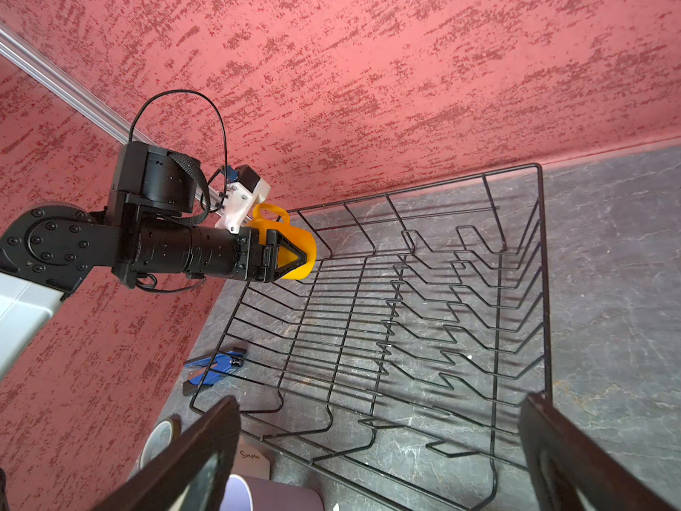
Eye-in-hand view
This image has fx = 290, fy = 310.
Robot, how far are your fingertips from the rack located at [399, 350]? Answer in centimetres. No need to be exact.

31

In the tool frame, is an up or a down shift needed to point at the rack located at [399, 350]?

down

